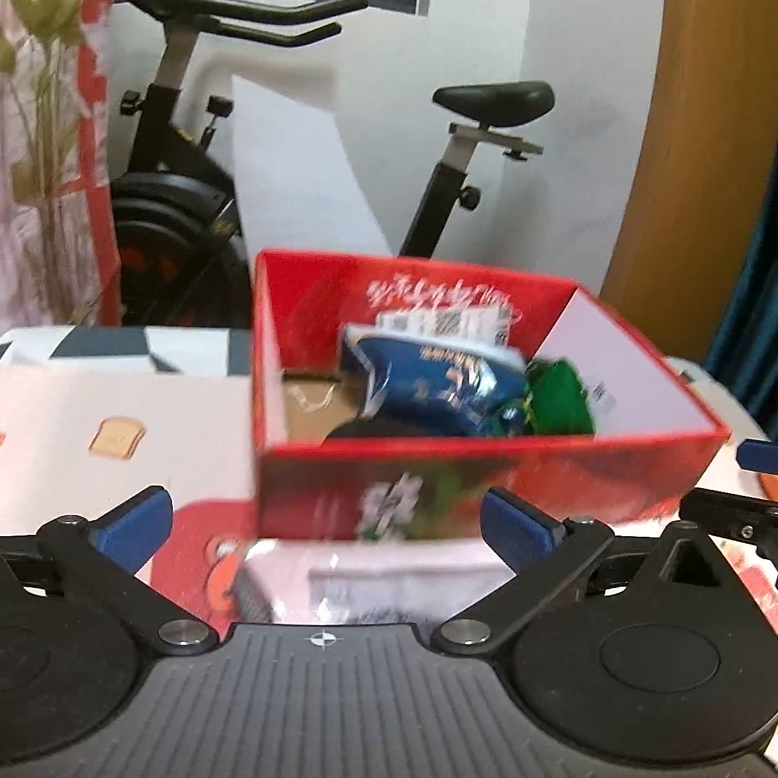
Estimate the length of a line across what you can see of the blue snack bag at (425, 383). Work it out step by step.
True size ≈ 14.9 cm
Endpoints: (341, 370), (520, 399)
Size in pixels = √((520 - 341)² + (399 - 370)²) = 181 px
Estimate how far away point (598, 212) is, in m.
0.753
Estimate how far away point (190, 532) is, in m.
0.296
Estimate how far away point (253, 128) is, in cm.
81.0
